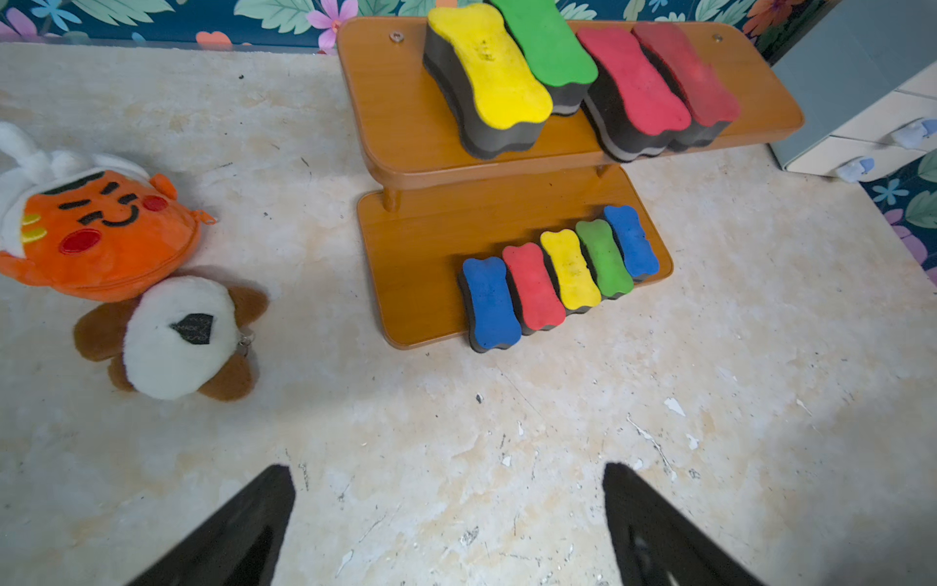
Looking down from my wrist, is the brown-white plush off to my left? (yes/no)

Yes

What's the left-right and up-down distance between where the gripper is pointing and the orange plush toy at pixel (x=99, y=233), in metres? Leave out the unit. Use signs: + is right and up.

[-0.209, 0.032]

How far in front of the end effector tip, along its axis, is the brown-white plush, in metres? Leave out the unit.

0.105

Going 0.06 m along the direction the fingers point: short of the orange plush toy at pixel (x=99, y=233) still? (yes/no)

Yes

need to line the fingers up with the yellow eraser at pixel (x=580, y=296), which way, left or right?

right

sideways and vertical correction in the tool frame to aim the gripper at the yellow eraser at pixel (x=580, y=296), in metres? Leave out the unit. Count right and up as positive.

[0.107, -0.036]

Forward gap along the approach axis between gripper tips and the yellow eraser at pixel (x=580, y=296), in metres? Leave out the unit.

0.182

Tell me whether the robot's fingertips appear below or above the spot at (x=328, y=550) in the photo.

Above

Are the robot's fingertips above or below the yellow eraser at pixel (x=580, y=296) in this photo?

Below

